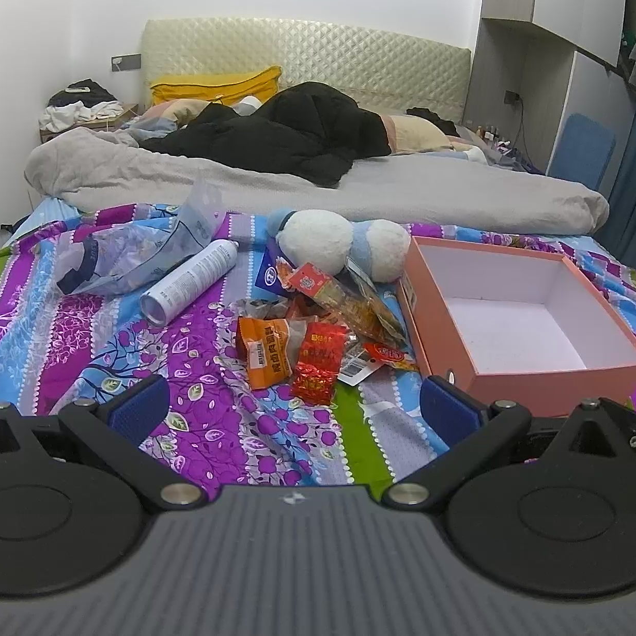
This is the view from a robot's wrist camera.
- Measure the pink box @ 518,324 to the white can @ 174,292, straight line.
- around 59.6 centimeters
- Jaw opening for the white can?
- around 5.7 centimeters
